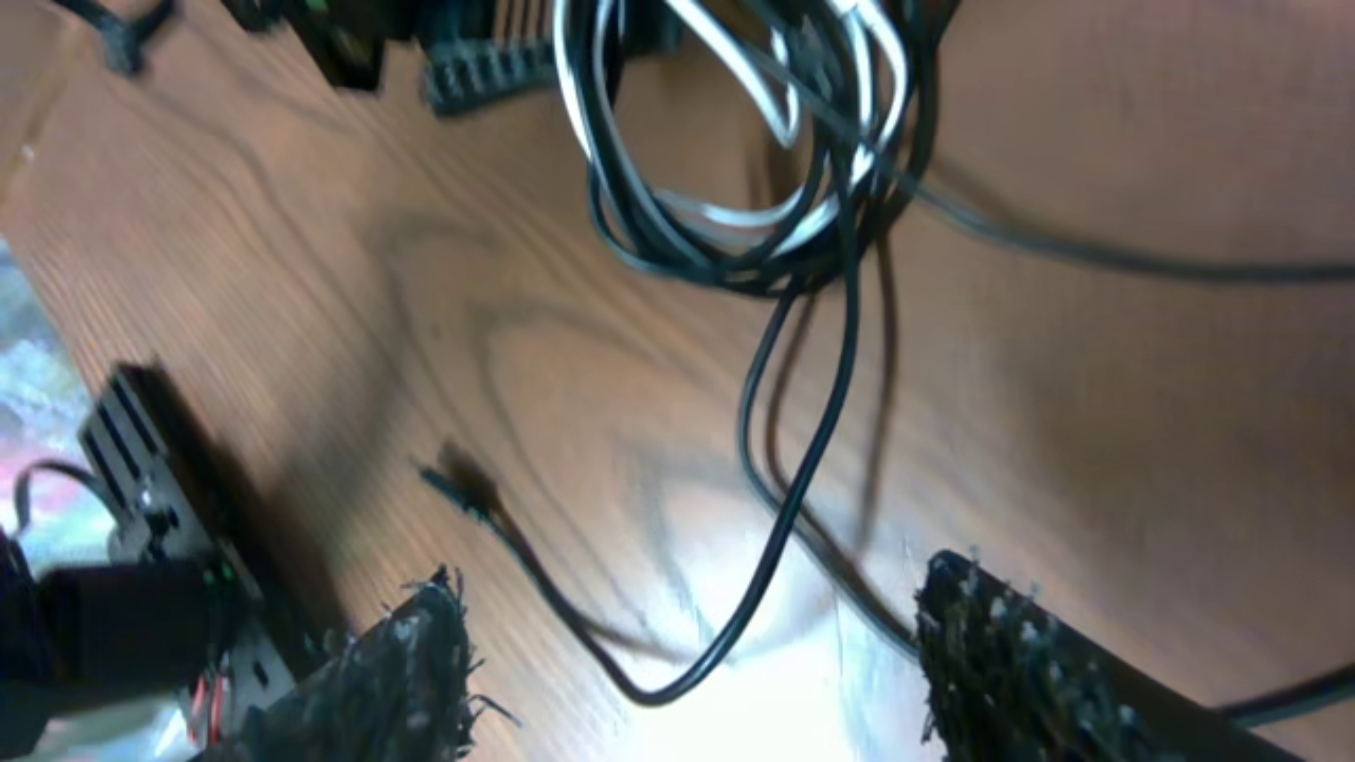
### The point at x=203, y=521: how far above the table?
~1.0 inches

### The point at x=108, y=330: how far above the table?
~0.0 inches

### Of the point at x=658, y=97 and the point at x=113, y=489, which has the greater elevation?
the point at x=113, y=489

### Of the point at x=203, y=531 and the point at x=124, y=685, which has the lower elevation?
the point at x=203, y=531

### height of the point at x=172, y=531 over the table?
~1.2 inches

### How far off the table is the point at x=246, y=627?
~1.0 inches

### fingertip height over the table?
~5.4 inches

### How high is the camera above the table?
~8.8 inches

